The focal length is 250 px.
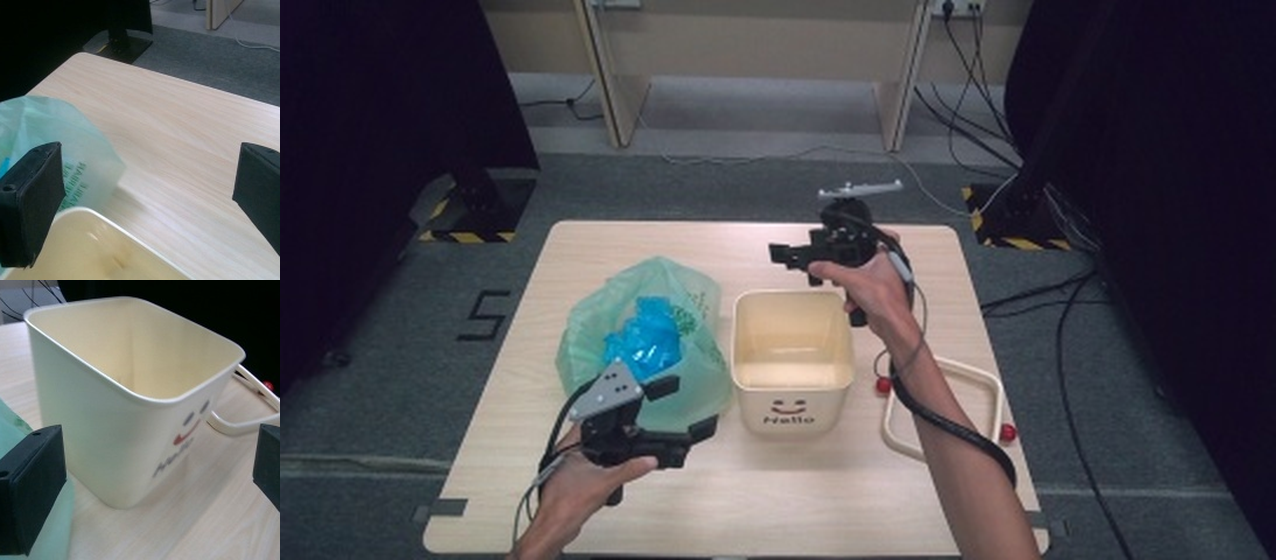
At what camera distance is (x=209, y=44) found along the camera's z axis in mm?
1588

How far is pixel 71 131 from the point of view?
269 mm

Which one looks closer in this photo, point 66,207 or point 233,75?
point 66,207

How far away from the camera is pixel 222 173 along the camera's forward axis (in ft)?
1.107

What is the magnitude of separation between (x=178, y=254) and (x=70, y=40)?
1486 mm

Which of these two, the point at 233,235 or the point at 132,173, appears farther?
the point at 132,173

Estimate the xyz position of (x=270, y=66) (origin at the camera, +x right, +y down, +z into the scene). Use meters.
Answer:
(0.682, -0.391, 1.370)

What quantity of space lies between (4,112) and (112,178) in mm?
151

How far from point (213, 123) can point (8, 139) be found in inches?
11.37

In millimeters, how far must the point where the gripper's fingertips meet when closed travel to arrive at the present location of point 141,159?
264

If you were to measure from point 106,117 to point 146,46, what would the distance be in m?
1.367

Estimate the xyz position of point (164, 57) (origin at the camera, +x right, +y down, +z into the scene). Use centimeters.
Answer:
(15.3, -51.3, 159.2)

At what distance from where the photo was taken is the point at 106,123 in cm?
43.6

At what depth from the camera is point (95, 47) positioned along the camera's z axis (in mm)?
1759

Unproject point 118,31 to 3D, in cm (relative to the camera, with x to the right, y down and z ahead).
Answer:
(-13.8, -68.5, 158.2)

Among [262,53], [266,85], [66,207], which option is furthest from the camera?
[262,53]

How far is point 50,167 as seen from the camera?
84 millimetres

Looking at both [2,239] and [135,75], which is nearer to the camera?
[2,239]

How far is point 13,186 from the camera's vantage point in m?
0.066

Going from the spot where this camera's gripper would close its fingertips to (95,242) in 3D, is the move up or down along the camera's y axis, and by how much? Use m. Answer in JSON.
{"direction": "down", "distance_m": 0.080}

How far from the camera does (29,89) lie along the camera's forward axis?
4.683 feet

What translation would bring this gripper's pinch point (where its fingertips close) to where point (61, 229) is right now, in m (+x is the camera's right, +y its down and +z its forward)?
(-0.060, 0.059, 0.070)

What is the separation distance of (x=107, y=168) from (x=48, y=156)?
20.4cm

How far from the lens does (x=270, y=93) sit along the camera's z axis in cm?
125.1

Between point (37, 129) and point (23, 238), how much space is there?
203 mm

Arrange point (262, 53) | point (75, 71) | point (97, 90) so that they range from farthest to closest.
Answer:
point (262, 53)
point (75, 71)
point (97, 90)

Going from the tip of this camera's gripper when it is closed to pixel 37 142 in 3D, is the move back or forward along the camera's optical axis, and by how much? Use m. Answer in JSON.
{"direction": "forward", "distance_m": 0.137}
